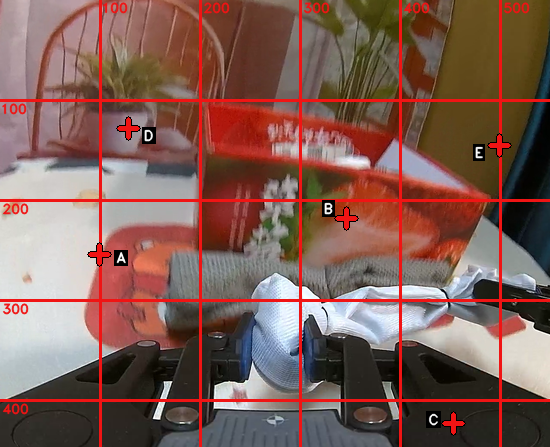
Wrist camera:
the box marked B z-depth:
252 mm
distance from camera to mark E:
671 mm
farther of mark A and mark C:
mark A
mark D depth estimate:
580 mm
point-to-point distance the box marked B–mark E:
706 mm
